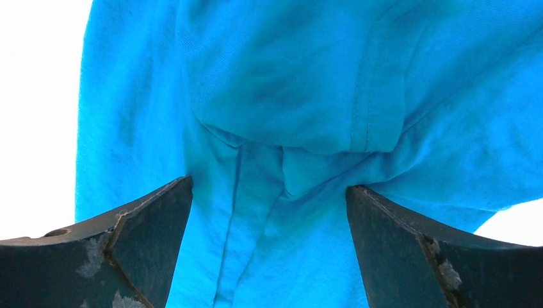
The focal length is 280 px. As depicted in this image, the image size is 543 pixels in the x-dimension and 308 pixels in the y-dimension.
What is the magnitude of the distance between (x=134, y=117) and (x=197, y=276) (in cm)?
10.1

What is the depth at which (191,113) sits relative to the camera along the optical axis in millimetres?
137

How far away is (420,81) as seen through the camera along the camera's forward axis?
11.9 centimetres

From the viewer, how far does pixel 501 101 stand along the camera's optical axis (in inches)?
4.71

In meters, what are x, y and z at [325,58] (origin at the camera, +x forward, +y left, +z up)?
(0.118, -0.022, 0.041)

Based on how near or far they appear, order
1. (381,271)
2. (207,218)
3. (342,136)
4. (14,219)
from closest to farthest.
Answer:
(381,271)
(342,136)
(207,218)
(14,219)

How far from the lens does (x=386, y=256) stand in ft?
0.319

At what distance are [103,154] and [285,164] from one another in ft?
0.338

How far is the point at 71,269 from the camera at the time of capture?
0.200 ft

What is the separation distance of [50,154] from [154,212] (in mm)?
117

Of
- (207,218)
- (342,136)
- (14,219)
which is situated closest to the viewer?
(342,136)

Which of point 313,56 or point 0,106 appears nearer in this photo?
point 313,56

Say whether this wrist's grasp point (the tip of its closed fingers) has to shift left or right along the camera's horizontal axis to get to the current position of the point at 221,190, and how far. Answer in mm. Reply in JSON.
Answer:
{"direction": "left", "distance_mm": 24}

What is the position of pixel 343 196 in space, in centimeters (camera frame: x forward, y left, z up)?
(14.2, -3.6, -2.1)

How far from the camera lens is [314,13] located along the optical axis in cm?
11.2

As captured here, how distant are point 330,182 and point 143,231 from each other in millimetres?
87

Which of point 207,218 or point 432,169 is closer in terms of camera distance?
point 432,169

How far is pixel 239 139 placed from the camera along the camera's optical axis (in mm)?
136

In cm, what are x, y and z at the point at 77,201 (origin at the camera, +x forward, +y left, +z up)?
(16.5, 11.8, -2.8)

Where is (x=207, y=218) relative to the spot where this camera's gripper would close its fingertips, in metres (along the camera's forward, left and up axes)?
(0.005, 0.034, -0.019)

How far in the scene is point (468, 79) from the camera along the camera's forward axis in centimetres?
12.0

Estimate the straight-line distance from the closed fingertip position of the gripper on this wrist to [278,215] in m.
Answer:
0.016

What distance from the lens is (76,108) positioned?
6.19 inches

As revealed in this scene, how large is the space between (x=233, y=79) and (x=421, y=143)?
90mm

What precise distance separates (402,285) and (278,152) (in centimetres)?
7.7

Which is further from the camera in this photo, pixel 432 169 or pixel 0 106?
pixel 0 106

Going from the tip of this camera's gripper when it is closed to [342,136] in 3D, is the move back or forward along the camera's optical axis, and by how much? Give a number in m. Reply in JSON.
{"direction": "back", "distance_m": 0.024}
